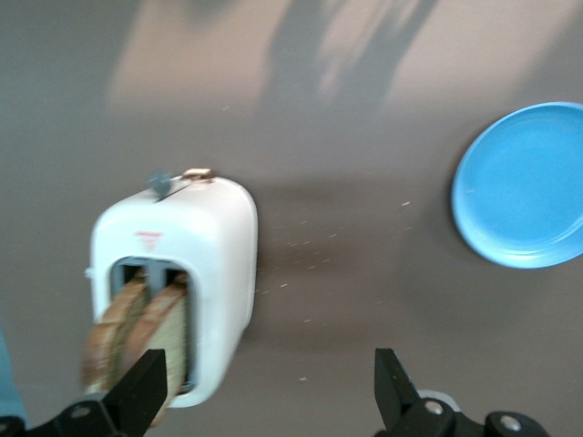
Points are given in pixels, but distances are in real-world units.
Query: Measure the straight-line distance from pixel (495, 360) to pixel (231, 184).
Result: 17.6 inches
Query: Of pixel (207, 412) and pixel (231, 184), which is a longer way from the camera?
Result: Pixel (207, 412)
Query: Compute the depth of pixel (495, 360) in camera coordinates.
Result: 19.9 inches
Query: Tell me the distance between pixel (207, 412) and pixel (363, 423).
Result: 9.8 inches
